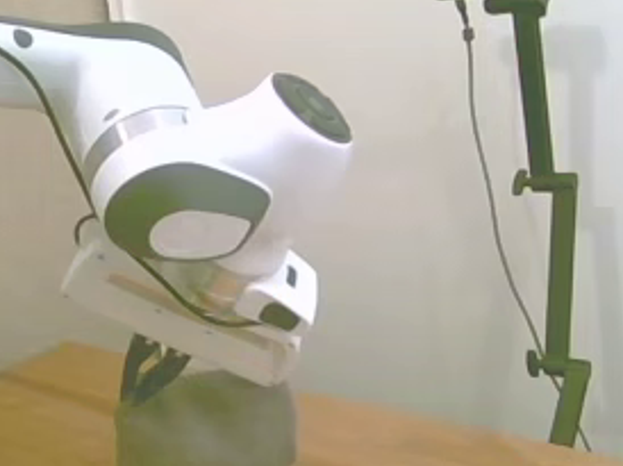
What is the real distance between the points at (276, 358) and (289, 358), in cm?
1.4
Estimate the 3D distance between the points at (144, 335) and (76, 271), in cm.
8.6
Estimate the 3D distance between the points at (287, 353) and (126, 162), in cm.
24.6
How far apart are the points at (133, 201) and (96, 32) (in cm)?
13.9
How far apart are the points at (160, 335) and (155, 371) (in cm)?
5.2
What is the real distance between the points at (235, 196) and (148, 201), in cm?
5.7
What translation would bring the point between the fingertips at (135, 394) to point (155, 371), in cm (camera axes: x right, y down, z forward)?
2.1, -2.7, -4.0
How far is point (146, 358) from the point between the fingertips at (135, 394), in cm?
6.4
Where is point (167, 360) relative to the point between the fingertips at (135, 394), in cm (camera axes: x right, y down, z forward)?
3.1, -3.8, -5.1
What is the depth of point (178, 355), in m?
0.754
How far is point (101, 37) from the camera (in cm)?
60.8
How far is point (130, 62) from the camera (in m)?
0.595
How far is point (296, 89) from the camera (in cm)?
58.7
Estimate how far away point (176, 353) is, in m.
0.752
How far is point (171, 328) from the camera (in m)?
0.725
